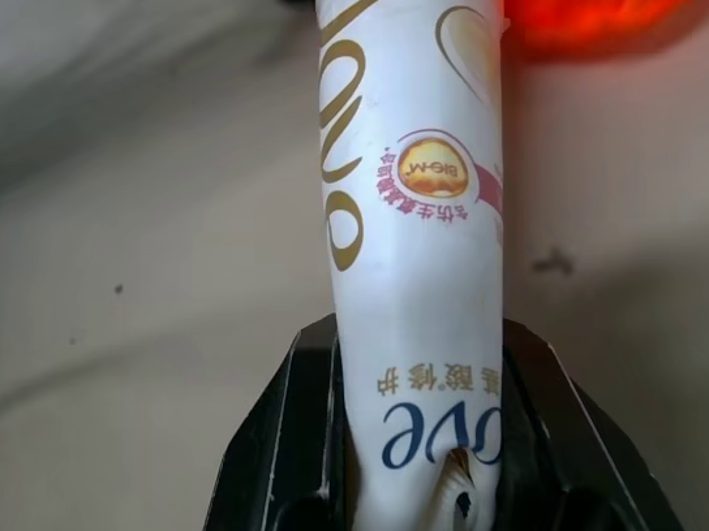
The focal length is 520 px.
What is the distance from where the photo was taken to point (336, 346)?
0.08 metres

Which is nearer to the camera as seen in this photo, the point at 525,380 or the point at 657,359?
the point at 525,380

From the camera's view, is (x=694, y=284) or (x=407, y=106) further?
(x=694, y=284)

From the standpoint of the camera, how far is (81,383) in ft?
0.43

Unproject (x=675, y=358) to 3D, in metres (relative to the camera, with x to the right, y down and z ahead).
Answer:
(0.058, 0.017, 0.092)

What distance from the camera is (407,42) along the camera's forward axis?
79 mm

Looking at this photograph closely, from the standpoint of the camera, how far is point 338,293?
2.77 inches

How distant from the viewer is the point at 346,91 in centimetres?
8.0

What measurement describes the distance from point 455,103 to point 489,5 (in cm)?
2.6

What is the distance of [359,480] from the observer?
6.0cm

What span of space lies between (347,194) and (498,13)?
48mm

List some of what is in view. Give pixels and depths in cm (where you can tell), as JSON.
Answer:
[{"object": "orange pouch", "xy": [592, 3]}, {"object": "white tube", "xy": [413, 232], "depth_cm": 6.5}]

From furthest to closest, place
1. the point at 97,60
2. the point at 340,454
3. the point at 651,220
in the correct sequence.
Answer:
the point at 97,60, the point at 651,220, the point at 340,454

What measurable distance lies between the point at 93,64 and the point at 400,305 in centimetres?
21.5

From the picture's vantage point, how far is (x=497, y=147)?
0.08 meters

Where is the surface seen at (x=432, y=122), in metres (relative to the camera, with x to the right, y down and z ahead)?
(0.011, -0.020, 0.072)

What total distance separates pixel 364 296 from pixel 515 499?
0.099ft

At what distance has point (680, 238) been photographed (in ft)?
0.34
